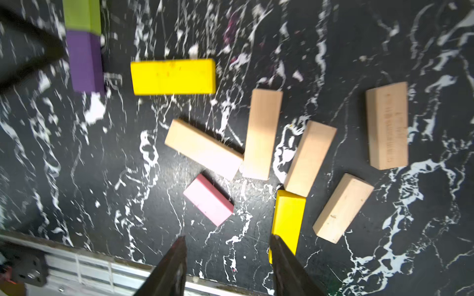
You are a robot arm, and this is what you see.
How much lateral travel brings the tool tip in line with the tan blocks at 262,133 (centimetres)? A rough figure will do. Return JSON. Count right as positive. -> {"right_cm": 3}
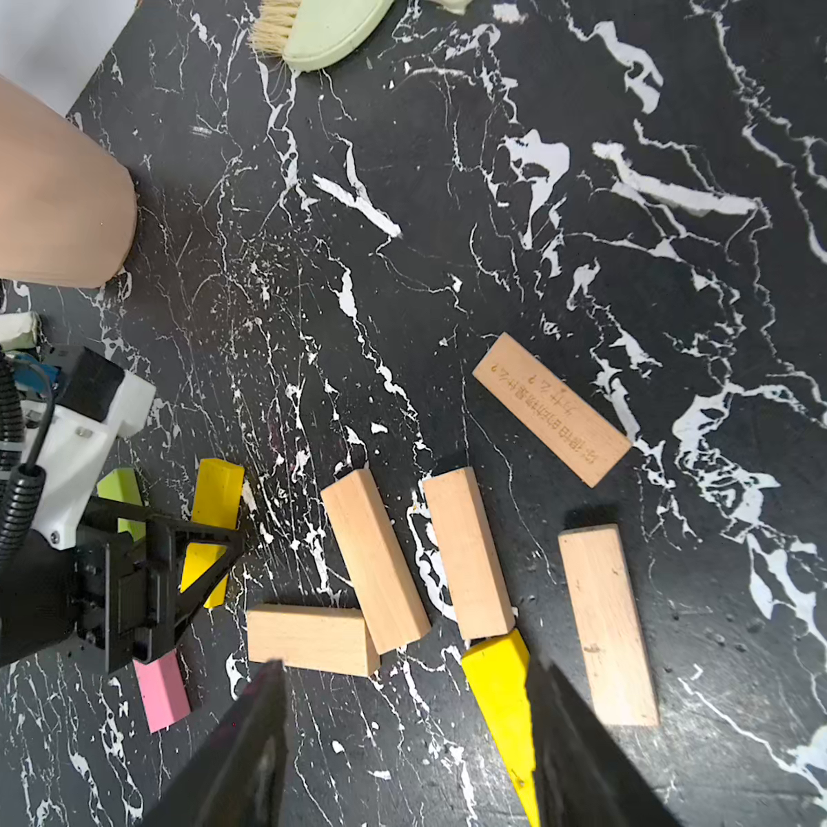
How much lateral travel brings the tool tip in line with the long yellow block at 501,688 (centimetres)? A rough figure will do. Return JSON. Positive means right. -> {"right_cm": 4}
